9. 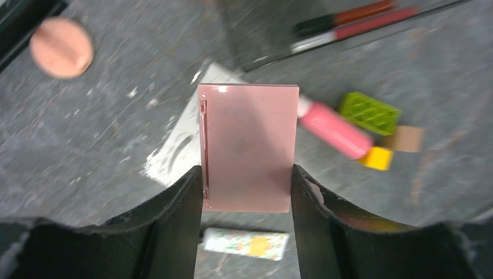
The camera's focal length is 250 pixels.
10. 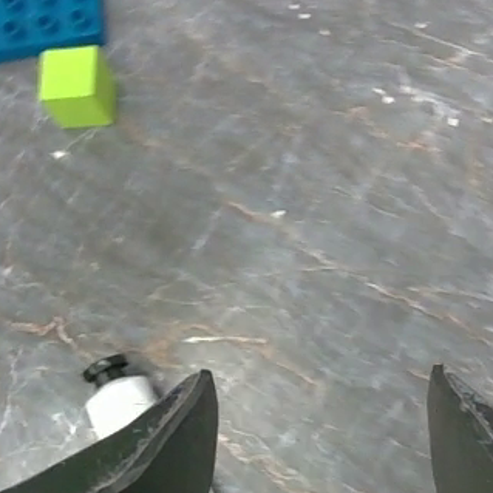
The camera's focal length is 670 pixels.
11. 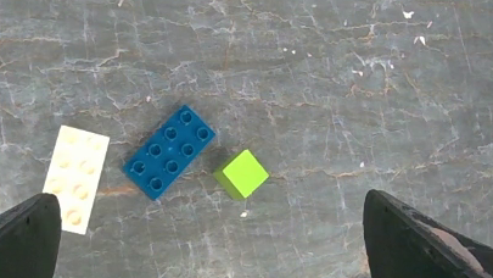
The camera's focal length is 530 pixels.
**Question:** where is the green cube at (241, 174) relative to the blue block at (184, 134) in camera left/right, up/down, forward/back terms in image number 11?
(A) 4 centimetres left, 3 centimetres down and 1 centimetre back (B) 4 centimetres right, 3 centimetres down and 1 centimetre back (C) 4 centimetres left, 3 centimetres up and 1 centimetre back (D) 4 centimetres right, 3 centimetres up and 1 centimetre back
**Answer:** (B)

